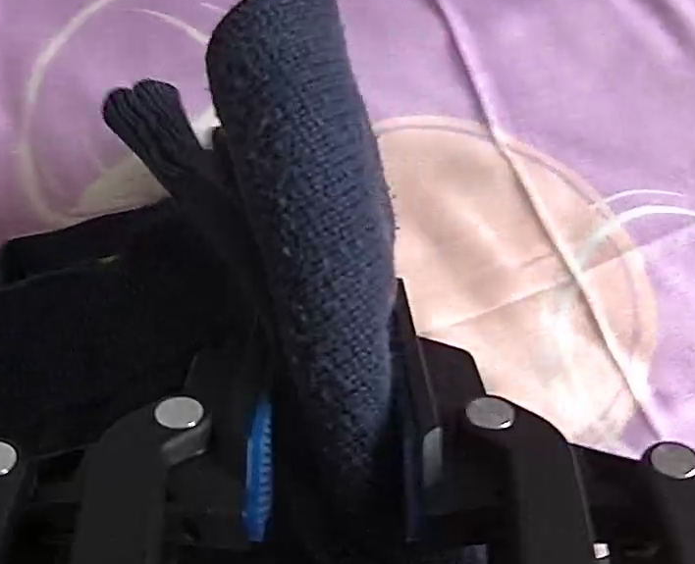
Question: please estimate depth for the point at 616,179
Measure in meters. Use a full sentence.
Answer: Along the camera's viewing axis, the point at 616,179 is 0.249 m out.

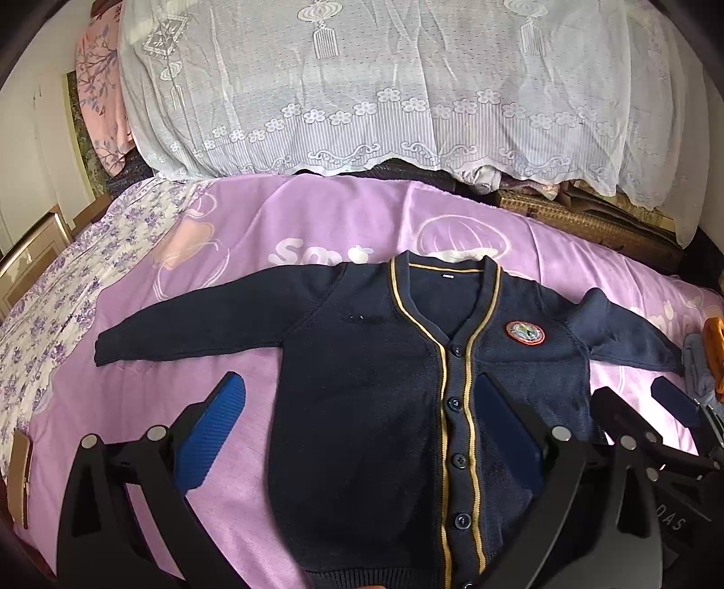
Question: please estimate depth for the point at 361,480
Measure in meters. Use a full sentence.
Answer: Along the camera's viewing axis, the point at 361,480 is 0.195 m out.

